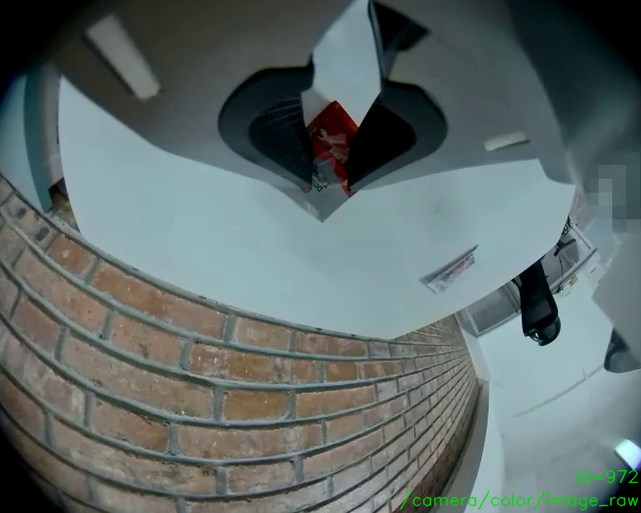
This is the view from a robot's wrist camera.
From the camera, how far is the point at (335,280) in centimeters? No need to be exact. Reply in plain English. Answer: It's about 21 centimeters away.
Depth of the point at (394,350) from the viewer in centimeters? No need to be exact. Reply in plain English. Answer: I'd estimate 48 centimeters.
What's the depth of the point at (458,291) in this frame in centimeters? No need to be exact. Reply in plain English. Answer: Approximately 26 centimeters.
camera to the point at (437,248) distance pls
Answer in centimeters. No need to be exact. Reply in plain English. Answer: It's roughly 17 centimeters from the lens.
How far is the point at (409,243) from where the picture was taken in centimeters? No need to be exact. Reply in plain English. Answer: About 16 centimeters.
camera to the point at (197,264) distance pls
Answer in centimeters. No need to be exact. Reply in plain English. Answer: About 17 centimeters from the camera.
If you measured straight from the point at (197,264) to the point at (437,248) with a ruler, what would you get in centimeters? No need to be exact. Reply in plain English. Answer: Looks like 30 centimeters.
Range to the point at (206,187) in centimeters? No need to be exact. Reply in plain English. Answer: 11 centimeters.
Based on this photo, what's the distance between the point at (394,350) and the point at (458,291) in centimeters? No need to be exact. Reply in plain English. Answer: About 34 centimeters.
